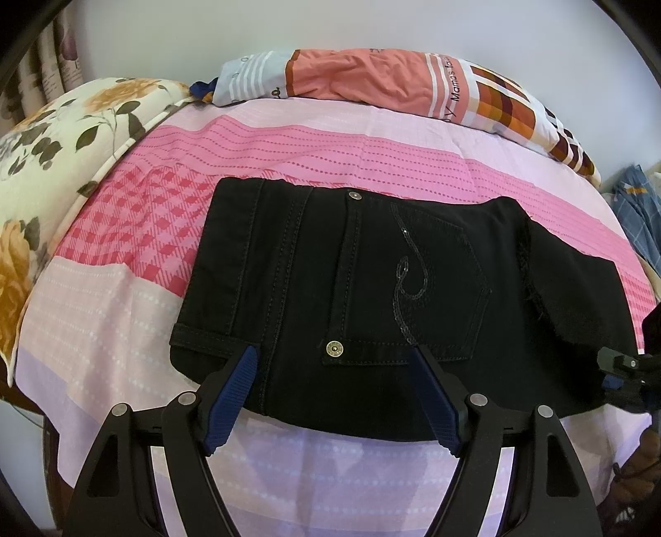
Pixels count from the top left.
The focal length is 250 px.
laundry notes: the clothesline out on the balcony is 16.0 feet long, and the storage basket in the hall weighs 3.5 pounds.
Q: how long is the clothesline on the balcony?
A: 16.0 feet
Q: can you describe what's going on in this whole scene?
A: a folded black garment is lying on a bed covered with a pink, white and lilac sheet, with a rolled multicoloured cloth behind it and floral fabric to the left. two dark gripper fingers with blue pads reach in from the bottom, and part of another dark gripper shows at the right edge.
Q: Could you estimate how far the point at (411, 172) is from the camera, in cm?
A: around 28.1 cm
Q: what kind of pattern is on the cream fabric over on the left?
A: it has a floral print with big yellow-orange flowers and dark leaves.
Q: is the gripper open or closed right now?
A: it's open, with a wide gap between the two fingers.
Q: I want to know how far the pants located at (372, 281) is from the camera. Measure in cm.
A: around 16.3 cm
